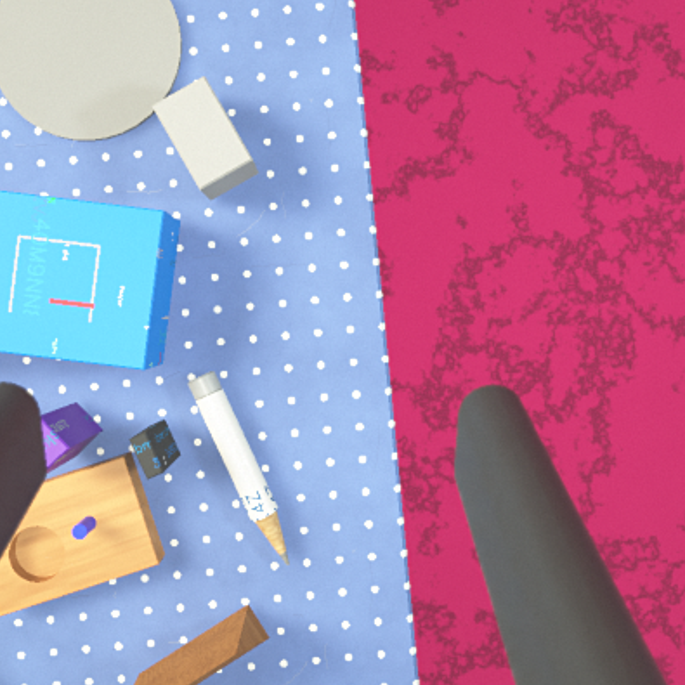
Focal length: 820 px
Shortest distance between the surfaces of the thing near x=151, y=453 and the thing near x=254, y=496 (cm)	2.1
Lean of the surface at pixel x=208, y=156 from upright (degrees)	90
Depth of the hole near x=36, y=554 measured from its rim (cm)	0.9
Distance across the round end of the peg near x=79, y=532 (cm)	0.8
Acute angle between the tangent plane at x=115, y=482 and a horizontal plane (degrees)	0
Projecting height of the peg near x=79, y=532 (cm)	1.7
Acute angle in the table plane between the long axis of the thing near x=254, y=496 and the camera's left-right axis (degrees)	65
